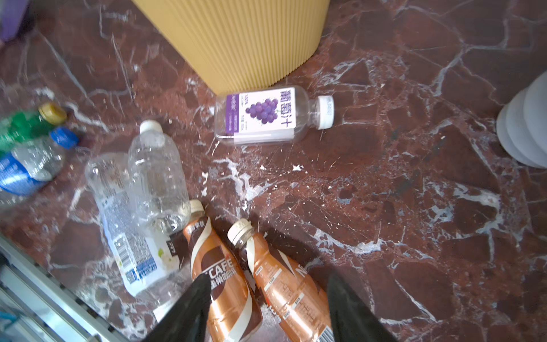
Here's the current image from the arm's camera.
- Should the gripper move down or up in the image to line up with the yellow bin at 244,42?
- up
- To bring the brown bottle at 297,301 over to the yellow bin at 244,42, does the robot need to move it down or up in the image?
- up
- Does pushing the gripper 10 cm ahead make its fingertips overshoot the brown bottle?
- yes
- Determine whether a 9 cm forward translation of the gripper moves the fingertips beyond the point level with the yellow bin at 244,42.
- no
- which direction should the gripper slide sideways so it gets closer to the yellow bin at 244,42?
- left
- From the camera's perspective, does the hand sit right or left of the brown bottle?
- left
